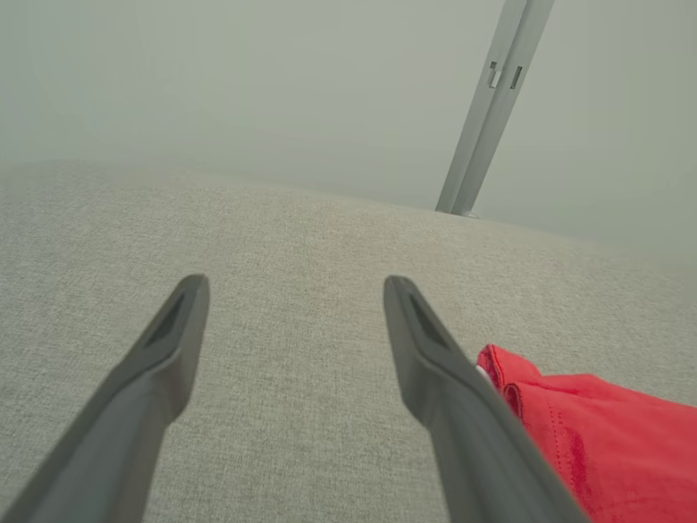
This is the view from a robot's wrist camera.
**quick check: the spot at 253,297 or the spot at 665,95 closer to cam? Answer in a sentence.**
The spot at 253,297 is in front.

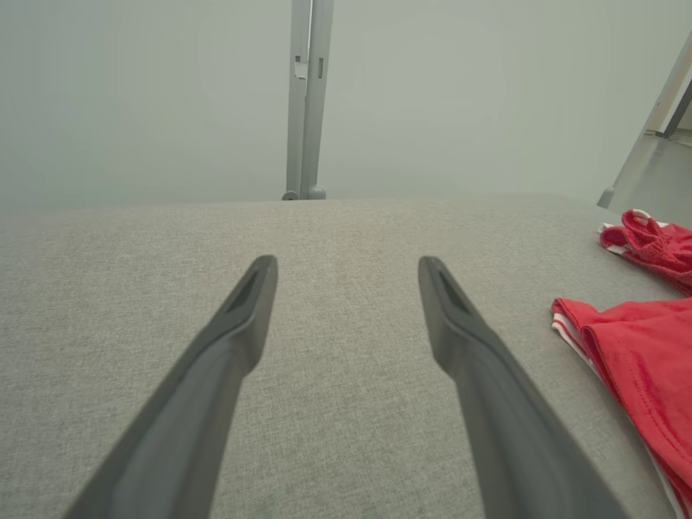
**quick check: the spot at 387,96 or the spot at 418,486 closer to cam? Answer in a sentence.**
The spot at 418,486 is in front.

